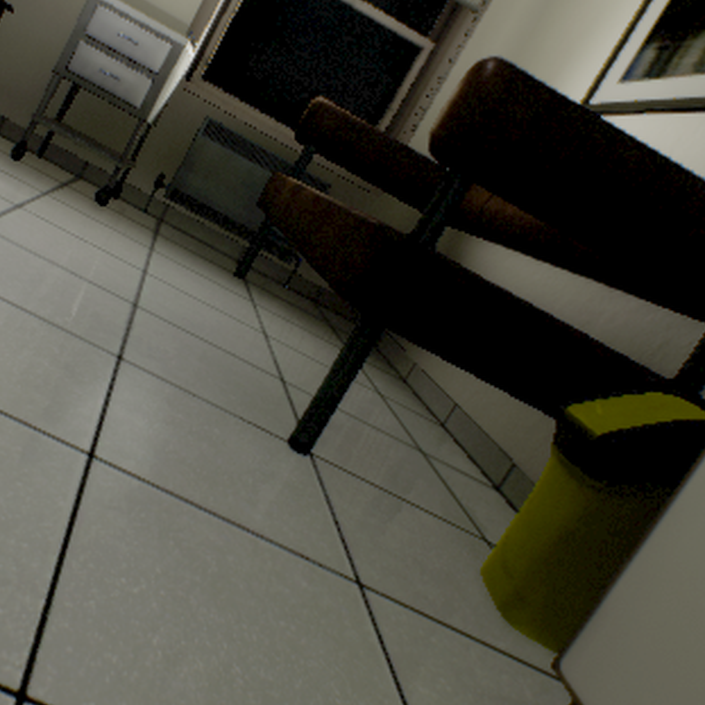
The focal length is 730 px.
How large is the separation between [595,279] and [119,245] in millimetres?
1654

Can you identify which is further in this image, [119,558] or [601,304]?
[601,304]

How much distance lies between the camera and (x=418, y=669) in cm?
116

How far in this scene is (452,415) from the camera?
2.92 metres

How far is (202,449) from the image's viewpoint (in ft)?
4.59

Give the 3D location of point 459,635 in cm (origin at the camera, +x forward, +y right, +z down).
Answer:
(134, 16, 47)

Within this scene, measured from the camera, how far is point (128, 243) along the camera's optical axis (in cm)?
280

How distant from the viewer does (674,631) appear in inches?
40.0

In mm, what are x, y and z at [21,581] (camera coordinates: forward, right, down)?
(782, -370, 254)

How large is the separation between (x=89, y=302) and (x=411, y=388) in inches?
70.0

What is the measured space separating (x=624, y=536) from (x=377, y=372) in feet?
6.06

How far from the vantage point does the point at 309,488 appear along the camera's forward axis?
1548 mm

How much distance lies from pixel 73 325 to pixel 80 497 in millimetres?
707

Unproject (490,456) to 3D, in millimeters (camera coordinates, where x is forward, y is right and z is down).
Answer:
(2589, 426, 329)

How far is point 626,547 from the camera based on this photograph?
4.80ft

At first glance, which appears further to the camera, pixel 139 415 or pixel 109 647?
pixel 139 415

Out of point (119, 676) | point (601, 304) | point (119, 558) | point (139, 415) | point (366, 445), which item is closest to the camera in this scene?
point (119, 676)

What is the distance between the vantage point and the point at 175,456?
4.27ft

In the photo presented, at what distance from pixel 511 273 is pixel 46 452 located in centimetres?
233

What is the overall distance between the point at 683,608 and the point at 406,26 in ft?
12.2

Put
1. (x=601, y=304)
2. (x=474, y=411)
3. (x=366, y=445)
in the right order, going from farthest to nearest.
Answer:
1. (x=474, y=411)
2. (x=601, y=304)
3. (x=366, y=445)

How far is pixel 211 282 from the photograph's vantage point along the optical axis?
3.05 meters

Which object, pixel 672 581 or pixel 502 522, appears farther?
pixel 502 522
